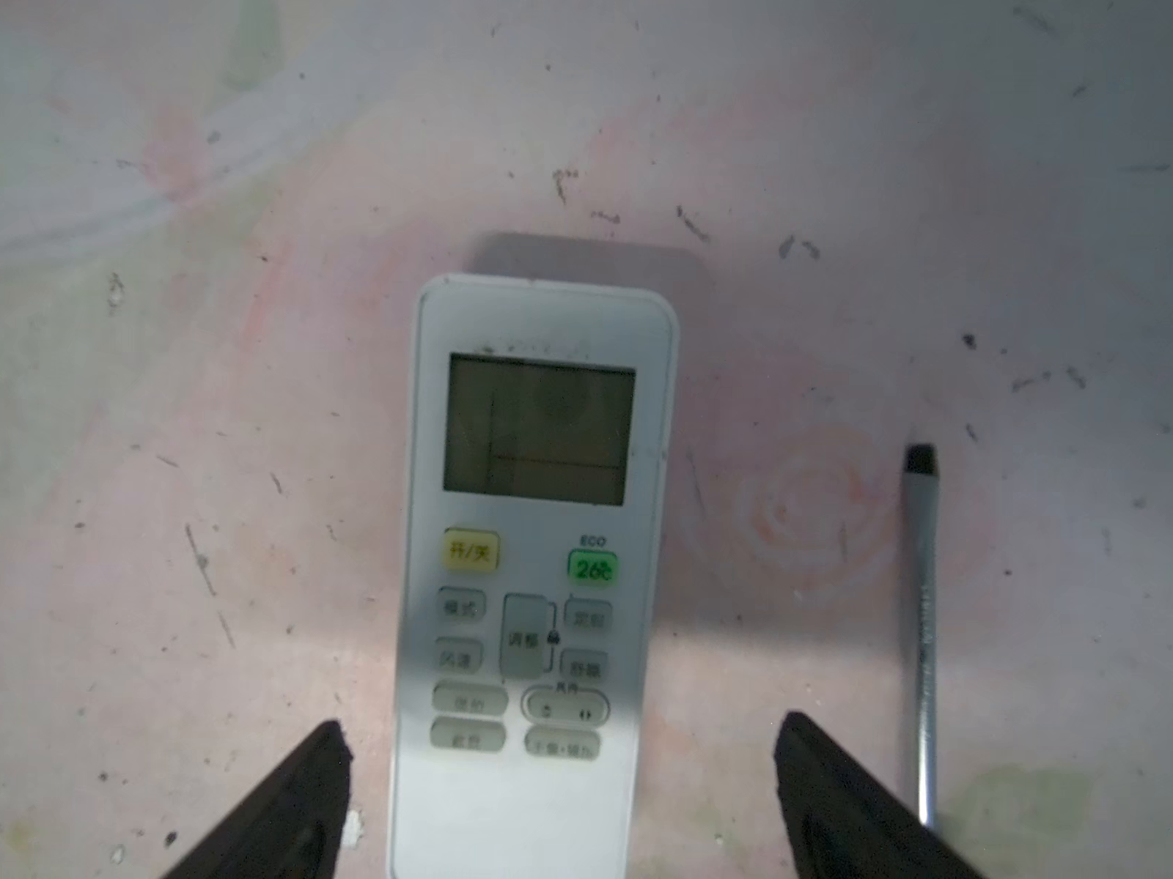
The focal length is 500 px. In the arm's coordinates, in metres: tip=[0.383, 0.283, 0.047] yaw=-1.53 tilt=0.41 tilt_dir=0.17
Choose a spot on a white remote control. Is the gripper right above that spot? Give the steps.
White remote control: pixel (537, 425)
Where the gripper would land: (554, 697)
Offset right in the image ≈ -0.004 m
Offset up in the image ≈ 0.056 m
Image right, in the arm's axes = (cos(yaw), sin(yaw)) = (cos(-1.53), sin(-1.53)) = (0.041, -0.999)
Image up, in the arm's axes = (-sin(yaw), cos(yaw)) = (0.999, 0.041)
Move = offset right * image right + offset up * image up = -0.004 * (0.041, -0.999) + 0.056 * (0.999, 0.041) = (0.056, 0.006) m
New position = tip + move = (0.383, 0.283) + (0.056, 0.006) = (0.439, 0.289) m
Length of the move = sqrt(0.056^2 + 0.006^2) = 0.056 m
Lined up (within 0.02 m)? 0.056 >= 0.02, so no
